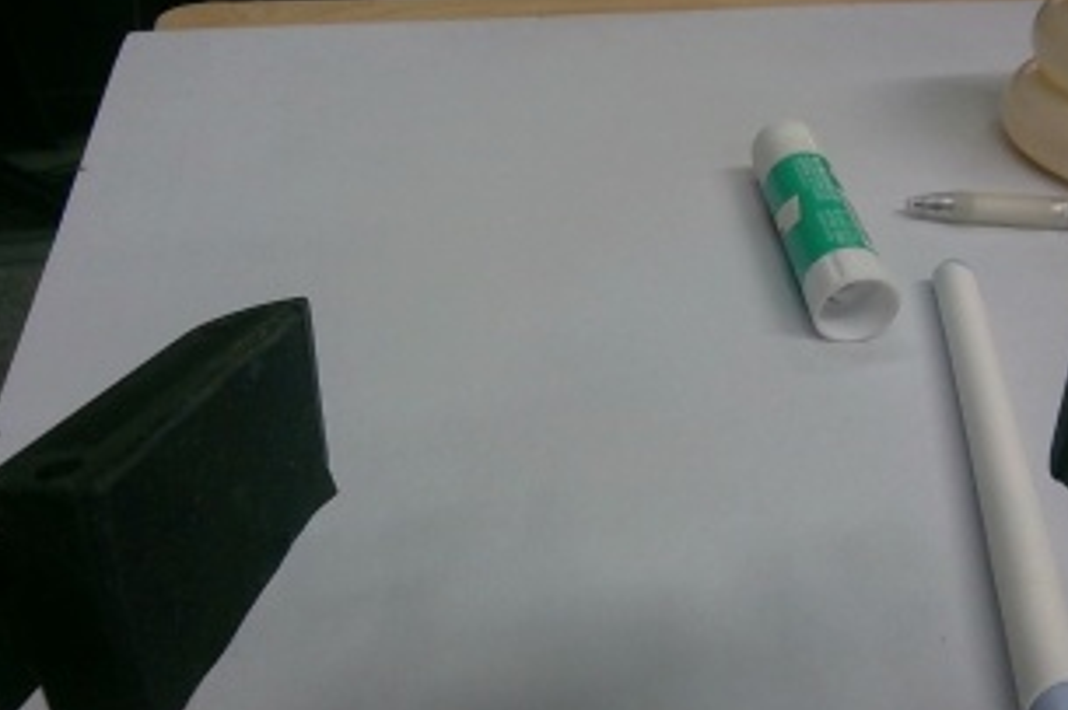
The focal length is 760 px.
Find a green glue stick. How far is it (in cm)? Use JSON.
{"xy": [845, 281], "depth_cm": 21.4}
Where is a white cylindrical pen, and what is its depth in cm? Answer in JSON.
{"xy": [1027, 575], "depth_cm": 16.1}
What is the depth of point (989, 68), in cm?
40.7
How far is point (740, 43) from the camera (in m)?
0.404
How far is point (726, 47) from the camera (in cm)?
40.0
